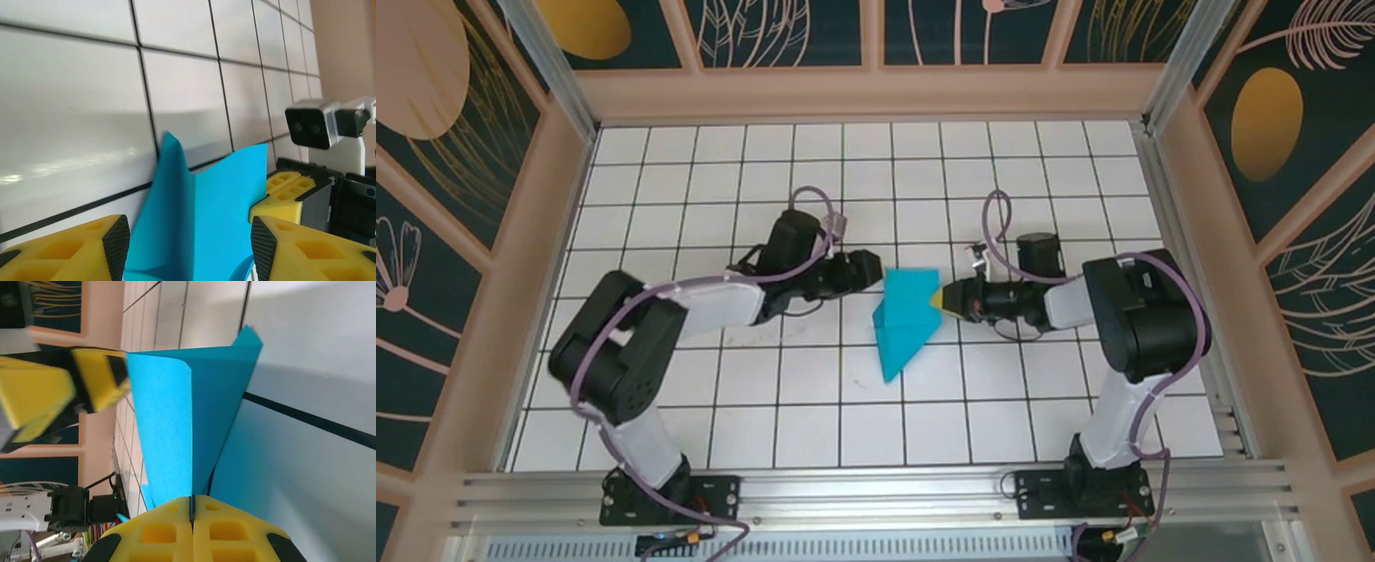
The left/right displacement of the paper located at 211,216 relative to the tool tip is 1.5 centimetres right.
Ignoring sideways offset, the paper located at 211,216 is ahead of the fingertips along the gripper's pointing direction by 4.8 centimetres.
